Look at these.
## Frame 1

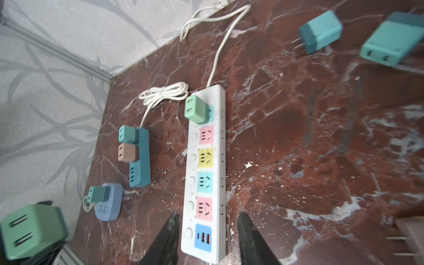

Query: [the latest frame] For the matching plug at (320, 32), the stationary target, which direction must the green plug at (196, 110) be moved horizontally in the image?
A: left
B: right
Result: B
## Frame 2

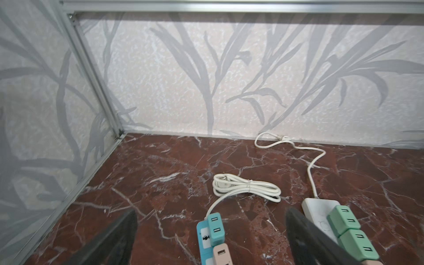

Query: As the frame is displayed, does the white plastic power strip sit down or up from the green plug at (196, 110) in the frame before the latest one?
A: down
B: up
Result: A
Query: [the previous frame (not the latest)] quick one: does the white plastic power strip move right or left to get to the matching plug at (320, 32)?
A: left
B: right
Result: B
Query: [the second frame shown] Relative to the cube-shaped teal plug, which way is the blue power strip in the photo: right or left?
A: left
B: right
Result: A
